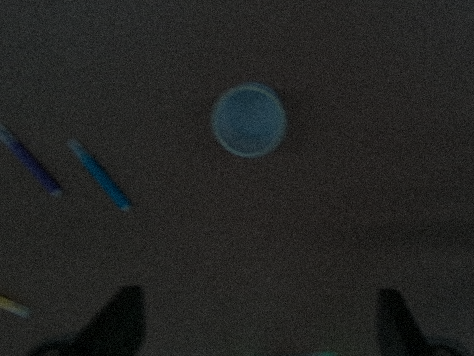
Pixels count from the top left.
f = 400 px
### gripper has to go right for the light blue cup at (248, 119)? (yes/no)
No

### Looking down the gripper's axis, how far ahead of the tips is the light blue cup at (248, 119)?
426 millimeters

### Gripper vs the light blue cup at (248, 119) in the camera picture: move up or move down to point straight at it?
Up

